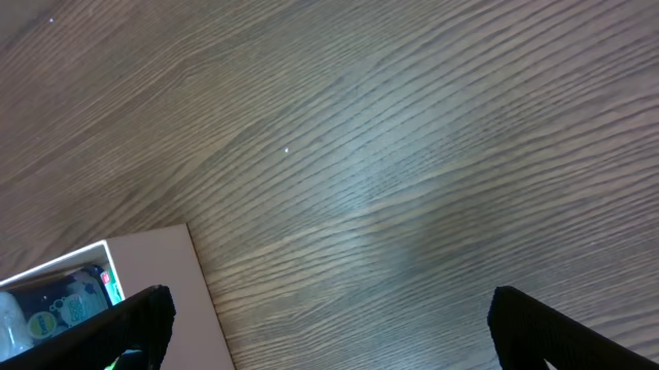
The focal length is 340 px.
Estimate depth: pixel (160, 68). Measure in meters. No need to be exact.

Looks like 0.37 meters.

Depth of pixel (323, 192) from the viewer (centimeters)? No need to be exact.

Looks like 33 centimeters.

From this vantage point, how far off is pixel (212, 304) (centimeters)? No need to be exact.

I'd say 36 centimeters.

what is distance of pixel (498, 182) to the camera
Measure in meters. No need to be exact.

About 0.29 meters.

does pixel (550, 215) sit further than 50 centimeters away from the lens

No.

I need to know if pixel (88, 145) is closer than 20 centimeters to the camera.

No.

